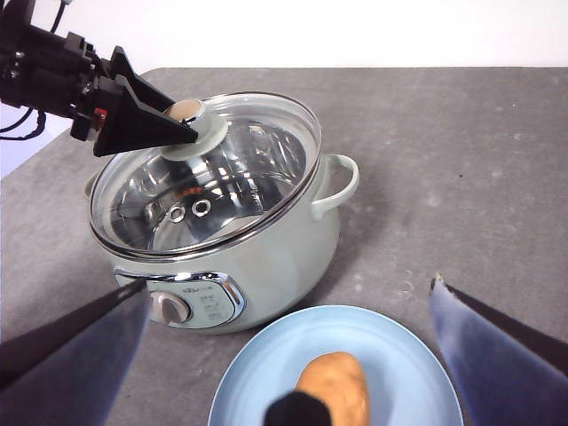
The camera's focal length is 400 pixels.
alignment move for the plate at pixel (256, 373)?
3.1 centimetres left, 20.1 centimetres down.
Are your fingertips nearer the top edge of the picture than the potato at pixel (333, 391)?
Yes.
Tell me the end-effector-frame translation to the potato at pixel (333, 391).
3.1 centimetres right, 15.8 centimetres down, 11.2 centimetres forward.
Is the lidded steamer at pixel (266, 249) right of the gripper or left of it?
Left.
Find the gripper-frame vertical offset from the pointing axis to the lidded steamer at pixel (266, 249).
8.1 centimetres down.
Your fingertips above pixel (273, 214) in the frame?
No.
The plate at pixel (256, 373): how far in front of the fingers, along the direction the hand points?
17.7 centimetres.
